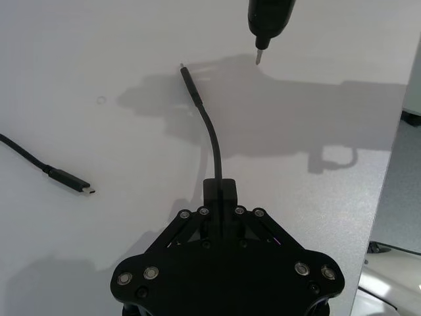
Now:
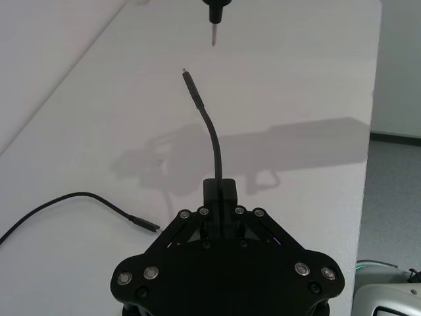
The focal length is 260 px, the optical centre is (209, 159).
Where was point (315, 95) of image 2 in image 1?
[341, 32]
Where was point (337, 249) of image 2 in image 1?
[340, 256]
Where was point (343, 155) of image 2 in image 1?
[366, 123]
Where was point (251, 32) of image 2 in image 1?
out of view
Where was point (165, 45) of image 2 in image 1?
out of view
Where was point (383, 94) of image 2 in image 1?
hidden
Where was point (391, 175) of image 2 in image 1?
hidden
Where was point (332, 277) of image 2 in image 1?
on the gripper
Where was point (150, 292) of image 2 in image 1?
on the gripper
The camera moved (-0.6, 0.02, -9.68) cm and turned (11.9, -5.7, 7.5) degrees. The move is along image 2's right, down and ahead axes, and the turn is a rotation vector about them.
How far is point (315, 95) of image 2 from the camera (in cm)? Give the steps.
Match in image 1: (341, 32)
Lens distortion: small
Without the rotation = (341, 32) rotated by (-11.9, 5.7, -7.5) degrees = (348, 72)
Disparity in x = 348 − 315 = 33 px
Pixels from centre = 348 − 209 = 139 px
Depth = (focal length × move right − pixels from centre × move ahead) / disparity = (260 × (-0.6) − 139 × (-9.68)) / 33 = (-156 − (-1345.52)) / 33 = 1189.52 / 33 = 36.0 cm
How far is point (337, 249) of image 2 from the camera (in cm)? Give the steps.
Match in image 1: (340, 256)
Lens distortion: small
Without the rotation = (340, 256) rotated by (-11.9, 5.7, -7.5) degrees = (408, 309)
Disparity in x = 408 − 337 = 71 px
Pixels from centre = 408 − 209 = 199 px
Depth = (focal length × move right − pixels from centre × move ahead) / disparity = (260 × (-0.6) − 199 × (-9.68)) / 71 = (-156 − (-1926.32)) / 71 = 1770.32 / 71 = 24.9 cm
